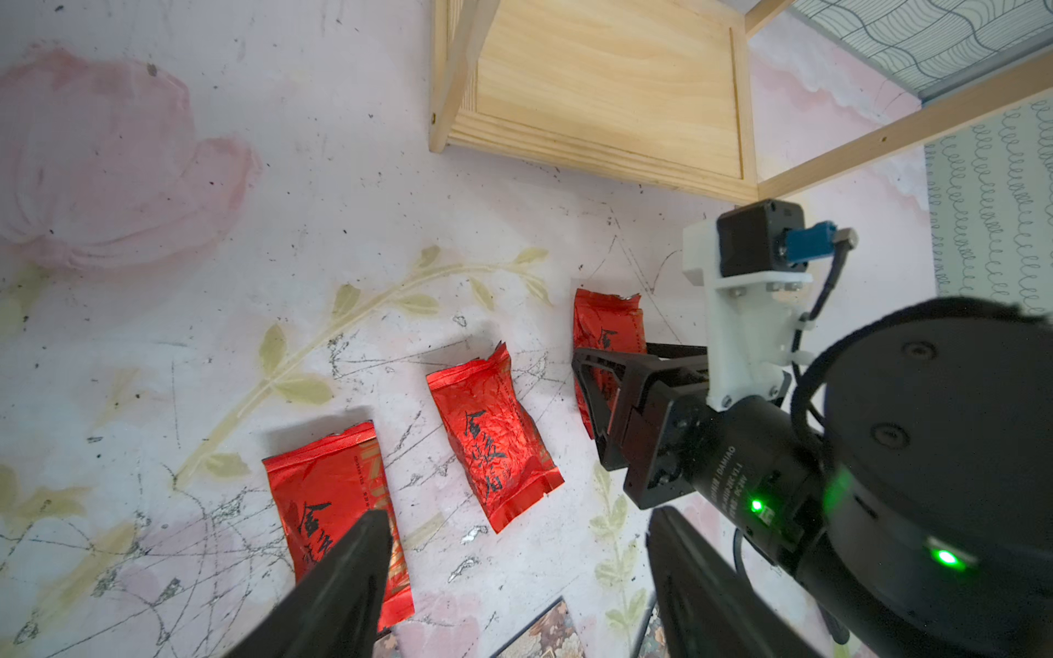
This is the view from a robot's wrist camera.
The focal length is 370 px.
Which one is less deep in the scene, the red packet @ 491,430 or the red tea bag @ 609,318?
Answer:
The red packet
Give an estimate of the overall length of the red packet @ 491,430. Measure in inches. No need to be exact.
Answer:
Approx. 4 in
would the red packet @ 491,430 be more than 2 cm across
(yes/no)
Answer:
Yes
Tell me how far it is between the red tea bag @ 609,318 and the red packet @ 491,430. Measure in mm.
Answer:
Approx. 111 mm
